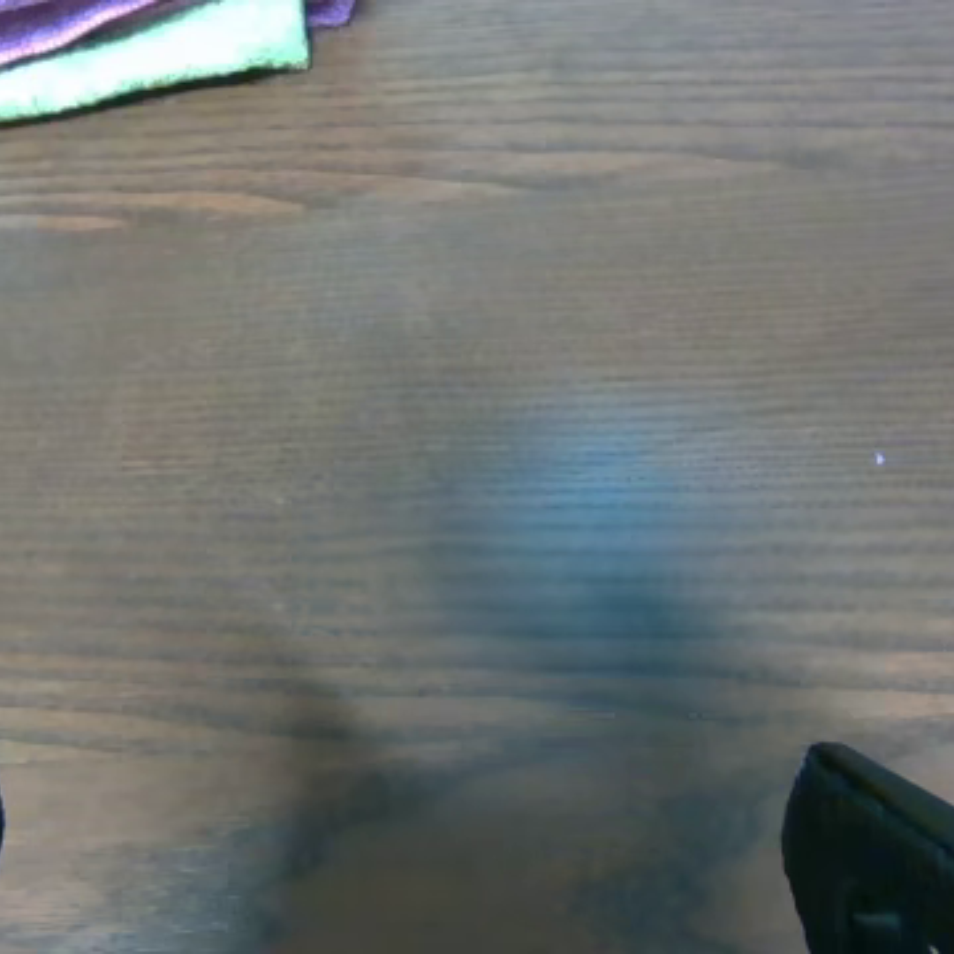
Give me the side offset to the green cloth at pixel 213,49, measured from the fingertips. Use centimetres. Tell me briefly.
Estimate: 6.4 cm left.

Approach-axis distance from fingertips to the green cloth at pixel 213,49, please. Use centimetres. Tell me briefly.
Roughly 28.8 cm.

